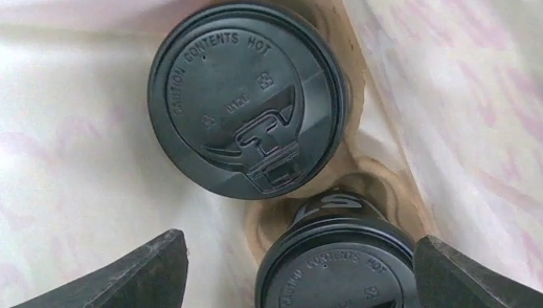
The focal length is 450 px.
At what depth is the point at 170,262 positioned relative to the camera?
0.131 metres

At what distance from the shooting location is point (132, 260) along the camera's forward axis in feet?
0.380

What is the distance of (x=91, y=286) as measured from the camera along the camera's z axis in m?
0.097

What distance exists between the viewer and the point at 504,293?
0.086m

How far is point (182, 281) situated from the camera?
144mm
